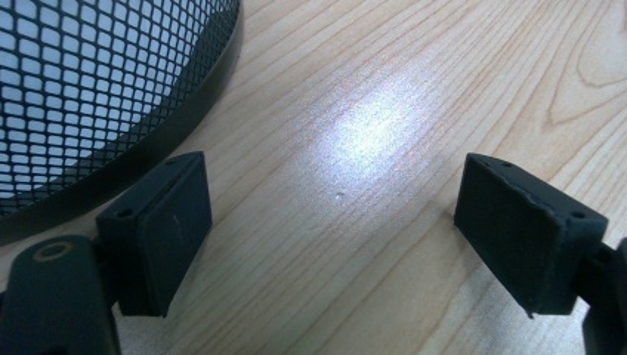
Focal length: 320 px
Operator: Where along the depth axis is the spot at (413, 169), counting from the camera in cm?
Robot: 11.5cm
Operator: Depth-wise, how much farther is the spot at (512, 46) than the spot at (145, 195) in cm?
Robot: 7.2cm
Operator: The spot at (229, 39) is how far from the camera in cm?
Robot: 12.3cm
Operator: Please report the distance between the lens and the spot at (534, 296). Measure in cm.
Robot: 6.7cm
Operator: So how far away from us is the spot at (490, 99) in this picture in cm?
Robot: 12.8cm
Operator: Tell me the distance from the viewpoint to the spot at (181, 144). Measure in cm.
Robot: 11.7cm
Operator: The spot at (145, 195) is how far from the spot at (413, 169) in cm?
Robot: 8.6cm
